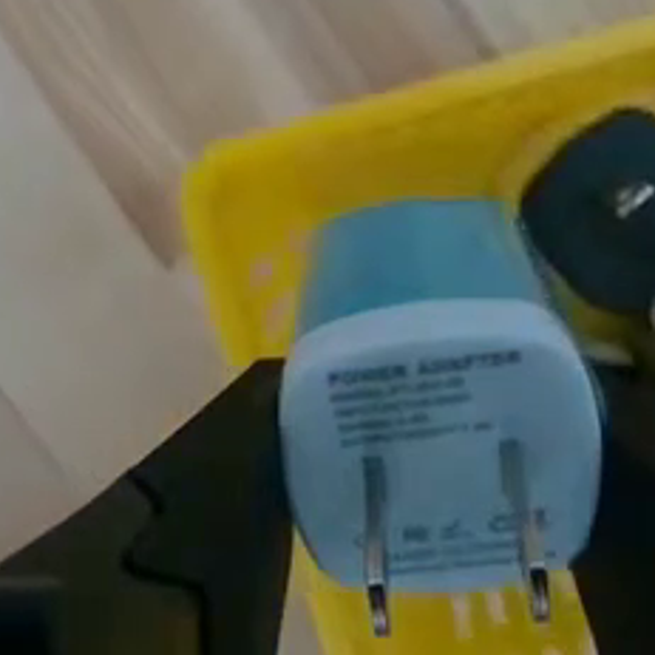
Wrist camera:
the light-blue charger at pixel (438, 404) est. width - 0.030 m
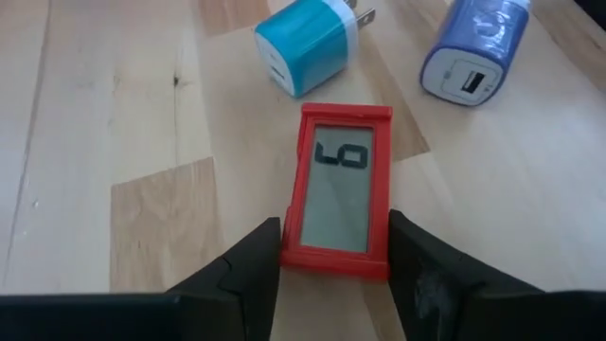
the red-framed display at pixel (338, 192) est. width - 0.030 m
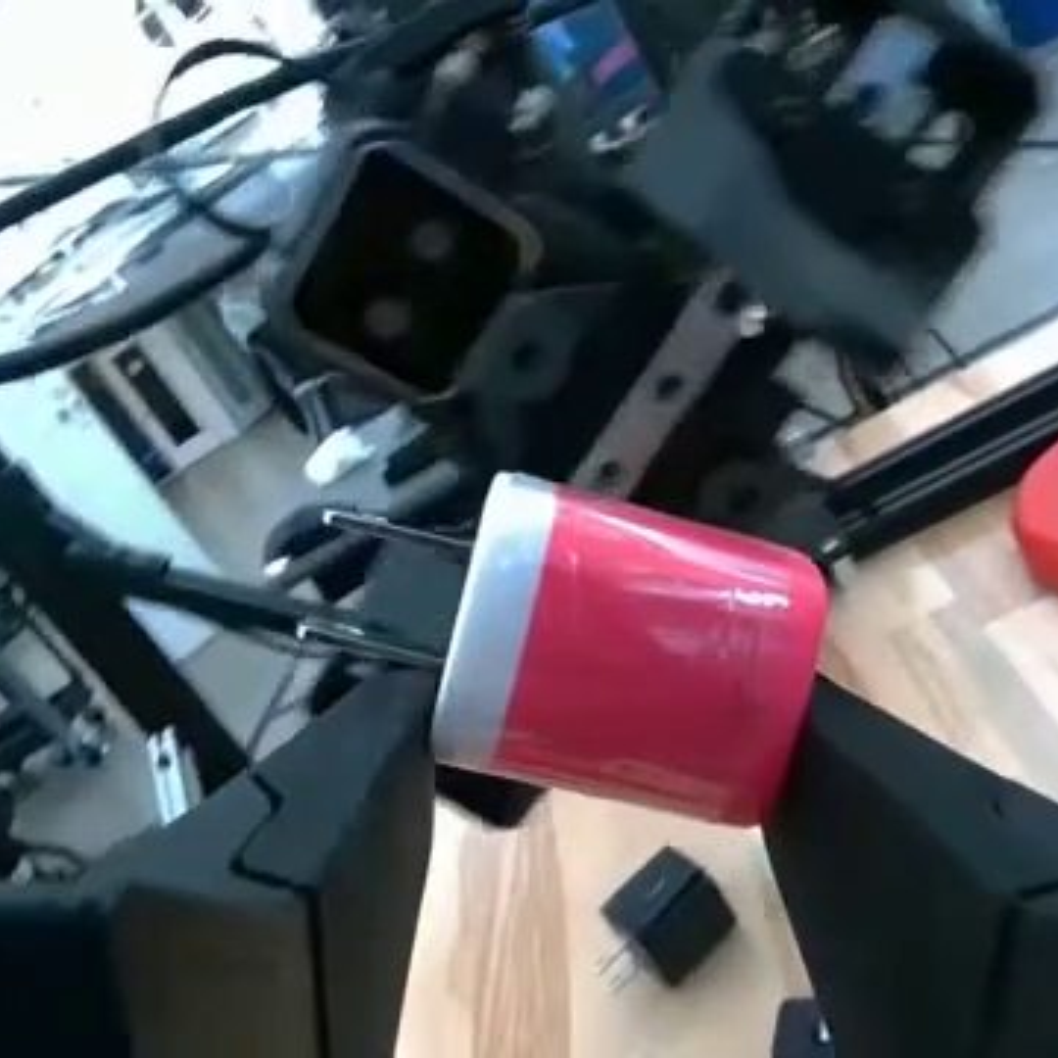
the red plug adapter at pixel (639, 677) est. width - 0.034 m
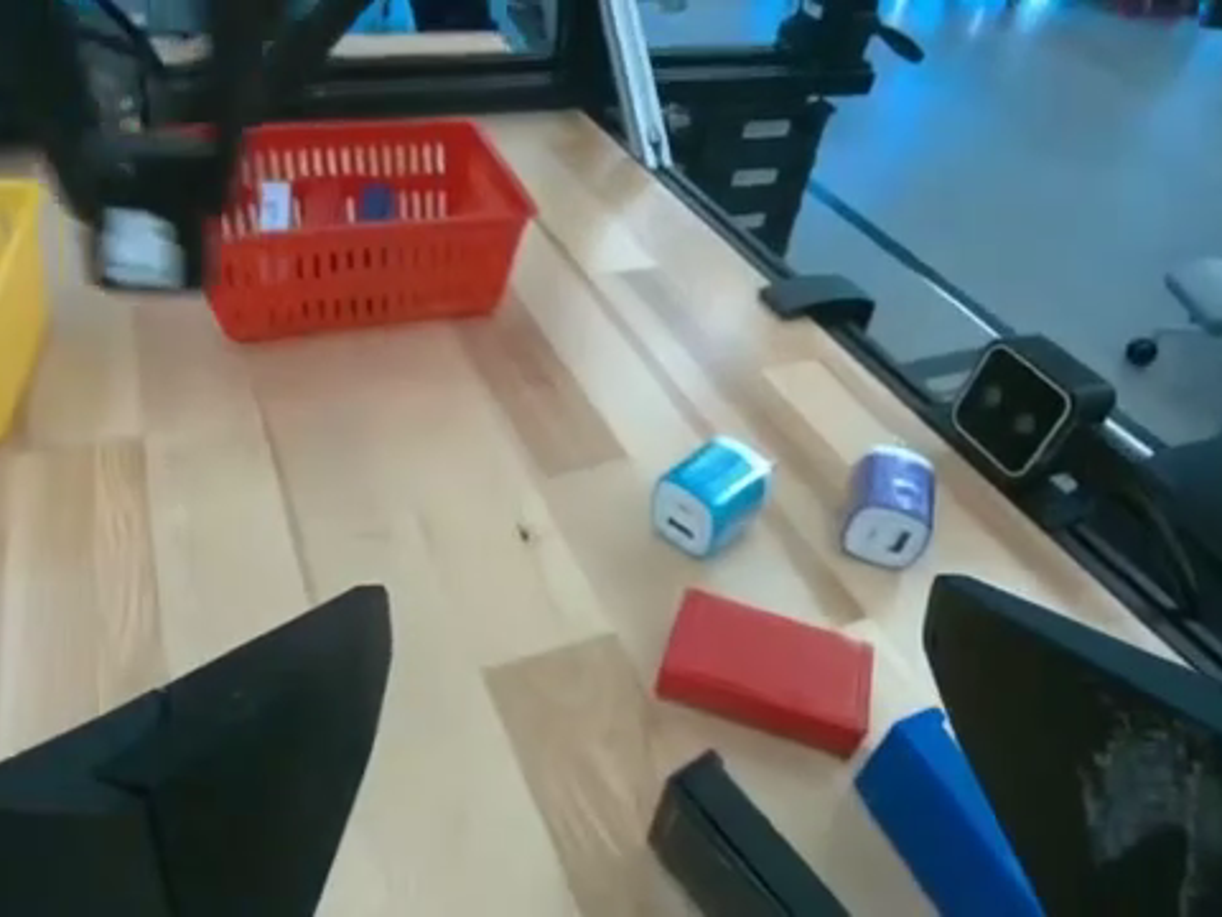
the light-blue plug adapter at pixel (714, 492) est. width - 0.045 m
